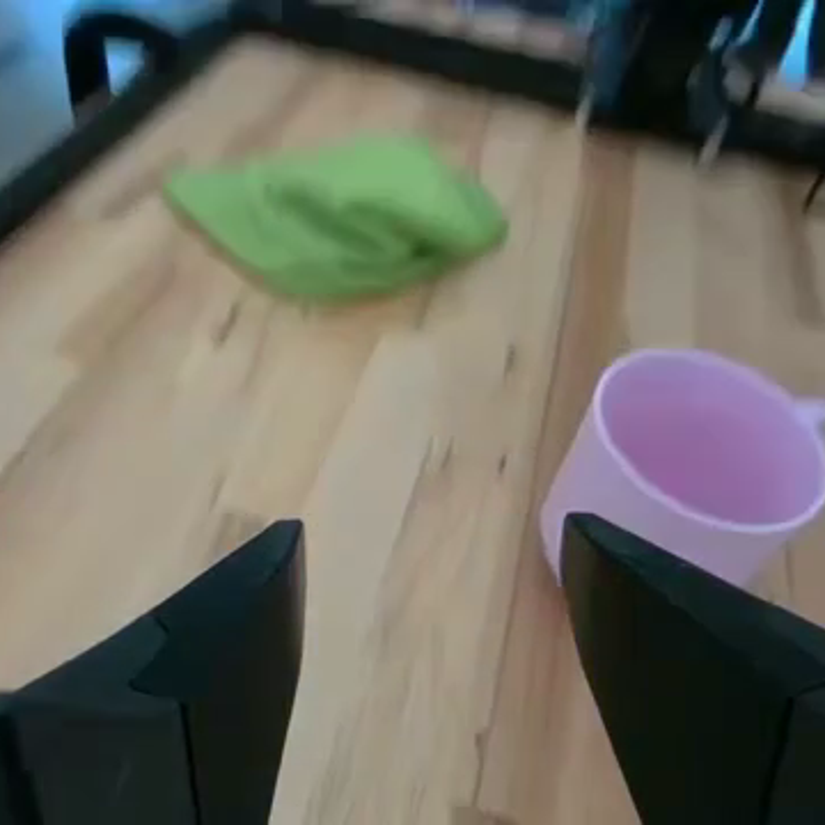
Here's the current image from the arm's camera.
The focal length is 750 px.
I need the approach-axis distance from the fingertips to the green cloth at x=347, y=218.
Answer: Approximately 32.7 cm.
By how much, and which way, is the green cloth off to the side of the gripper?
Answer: Should be 2.0 cm to the left.
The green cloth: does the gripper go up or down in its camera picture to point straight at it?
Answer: Move the hand up.
